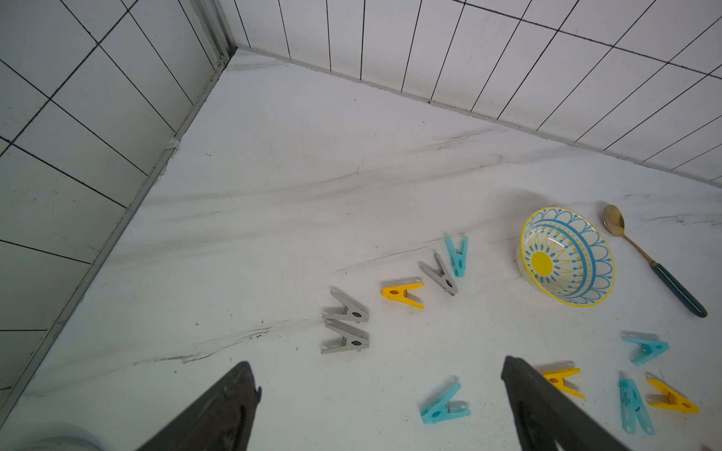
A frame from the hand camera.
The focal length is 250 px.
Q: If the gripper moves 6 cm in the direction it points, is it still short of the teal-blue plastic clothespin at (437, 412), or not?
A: yes
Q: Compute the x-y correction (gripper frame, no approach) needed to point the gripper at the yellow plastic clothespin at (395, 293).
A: right: 3.0 cm; down: 13.0 cm
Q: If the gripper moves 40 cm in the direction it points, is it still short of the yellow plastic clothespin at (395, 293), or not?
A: no
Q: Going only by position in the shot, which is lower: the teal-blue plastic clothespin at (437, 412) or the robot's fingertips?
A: the teal-blue plastic clothespin at (437, 412)
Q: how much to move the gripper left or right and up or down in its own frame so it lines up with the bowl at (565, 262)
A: right: 27.1 cm; down: 11.5 cm
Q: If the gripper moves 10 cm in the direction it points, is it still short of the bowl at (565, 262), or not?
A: yes
